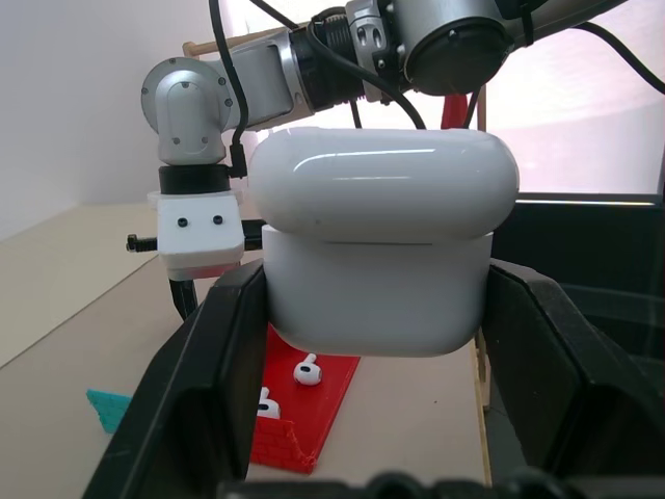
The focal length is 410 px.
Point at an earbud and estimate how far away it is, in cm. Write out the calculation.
Pixel: (308, 373)
Edge pixels: (294, 369), (320, 369)
Span in the image = 320 - 294 = 26 px
True span ~ 1.7 cm
Distance from the camera = focal length * true span / span in the image = 410 * 1.7 / 26 = 26.8 cm
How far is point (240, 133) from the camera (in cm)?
29.1
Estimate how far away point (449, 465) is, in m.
0.197
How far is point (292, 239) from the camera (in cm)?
8.4
